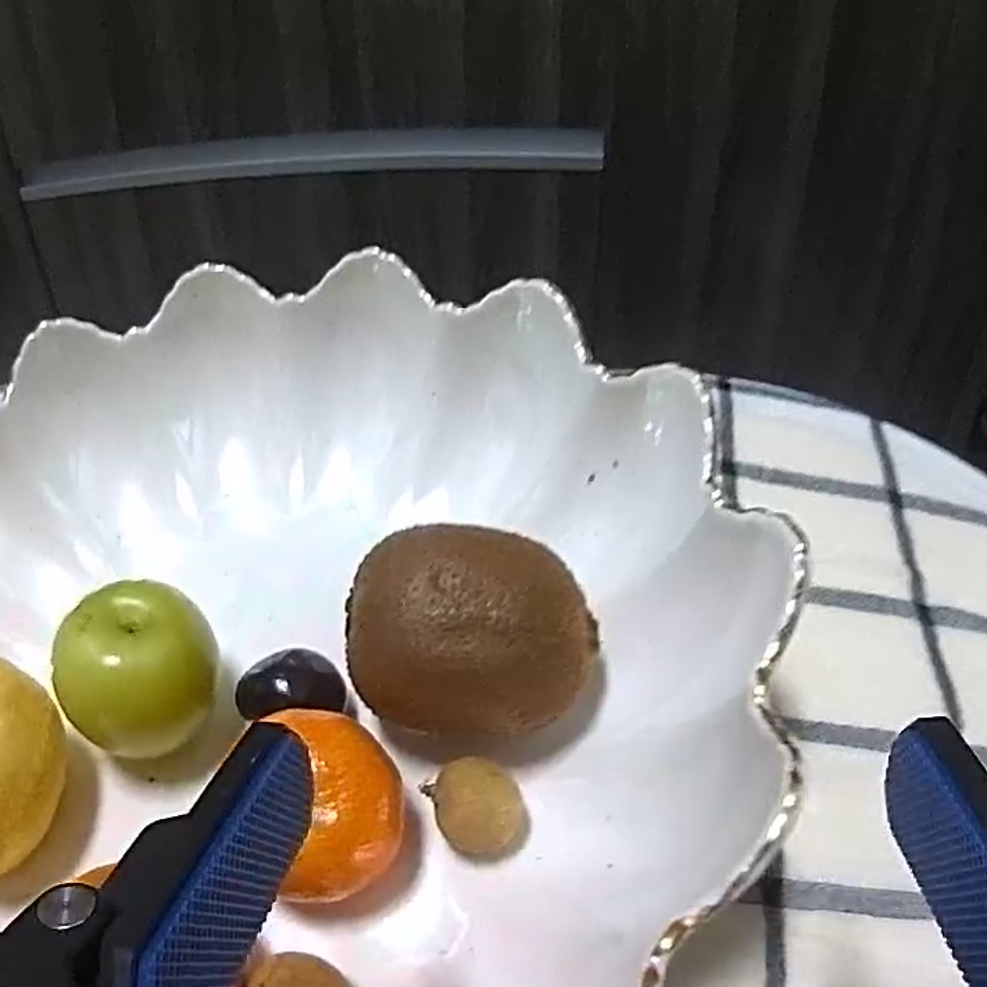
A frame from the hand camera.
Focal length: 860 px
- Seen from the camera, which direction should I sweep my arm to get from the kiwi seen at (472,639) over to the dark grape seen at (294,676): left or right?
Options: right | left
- left
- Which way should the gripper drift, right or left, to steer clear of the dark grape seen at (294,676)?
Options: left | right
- right
